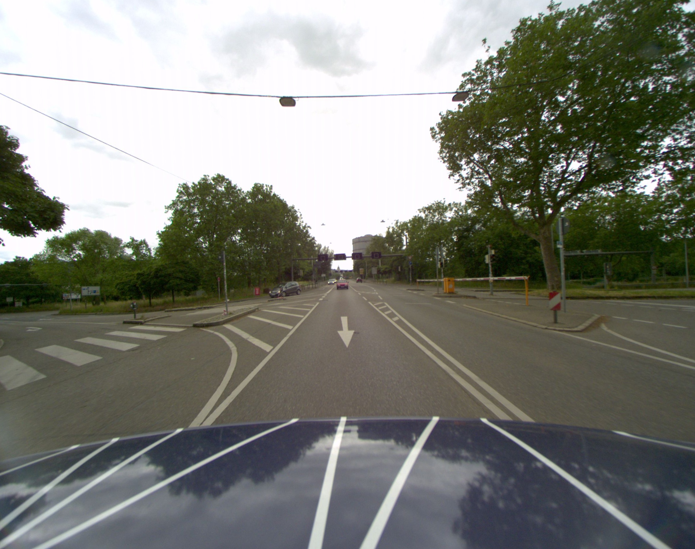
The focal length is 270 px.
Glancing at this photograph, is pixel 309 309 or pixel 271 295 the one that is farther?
pixel 271 295

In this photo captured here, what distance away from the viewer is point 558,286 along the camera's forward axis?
1696cm

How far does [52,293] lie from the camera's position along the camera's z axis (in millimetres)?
61967

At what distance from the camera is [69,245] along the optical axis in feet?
149

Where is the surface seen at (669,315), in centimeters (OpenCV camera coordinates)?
(1094, 141, 939)

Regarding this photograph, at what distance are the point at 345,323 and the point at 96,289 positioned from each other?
5543cm

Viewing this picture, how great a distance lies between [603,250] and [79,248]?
83.7m

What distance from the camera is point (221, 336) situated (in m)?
8.67

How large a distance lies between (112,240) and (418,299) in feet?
182

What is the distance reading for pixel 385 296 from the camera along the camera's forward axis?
22.0m

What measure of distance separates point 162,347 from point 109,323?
1162cm

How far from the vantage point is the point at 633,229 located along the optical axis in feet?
132

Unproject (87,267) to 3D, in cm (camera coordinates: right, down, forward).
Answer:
(-4978, -138, 5158)

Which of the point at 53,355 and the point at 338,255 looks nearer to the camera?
the point at 53,355

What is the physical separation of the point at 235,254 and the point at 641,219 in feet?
183

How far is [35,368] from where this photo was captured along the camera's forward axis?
6246 millimetres

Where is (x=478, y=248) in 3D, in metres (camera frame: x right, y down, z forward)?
(16.26, -3.26, 34.34)

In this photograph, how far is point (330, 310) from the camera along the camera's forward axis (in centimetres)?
1430

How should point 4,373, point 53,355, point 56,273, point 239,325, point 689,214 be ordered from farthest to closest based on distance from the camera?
point 56,273, point 689,214, point 239,325, point 53,355, point 4,373

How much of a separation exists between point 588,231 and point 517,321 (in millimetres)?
49679

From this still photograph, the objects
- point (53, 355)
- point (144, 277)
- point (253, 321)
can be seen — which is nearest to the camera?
point (53, 355)

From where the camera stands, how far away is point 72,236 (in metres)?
46.5

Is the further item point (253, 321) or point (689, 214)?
point (689, 214)
